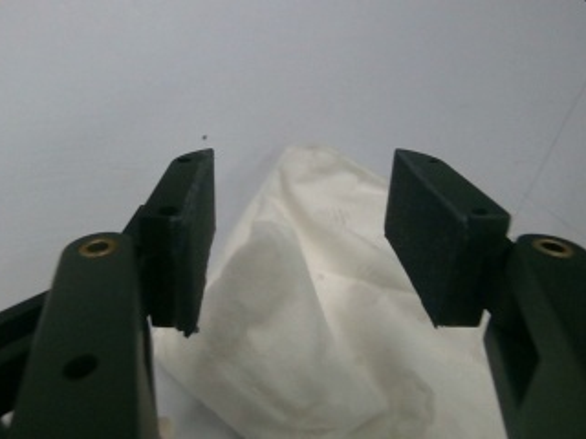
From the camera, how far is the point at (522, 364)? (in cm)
7.5 cm
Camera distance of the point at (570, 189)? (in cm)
23.9 cm
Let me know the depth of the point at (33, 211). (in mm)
167 mm
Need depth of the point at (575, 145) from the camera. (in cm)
25.7 cm
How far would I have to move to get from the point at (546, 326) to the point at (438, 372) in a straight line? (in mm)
119 mm
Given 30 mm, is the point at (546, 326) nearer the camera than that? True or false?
false
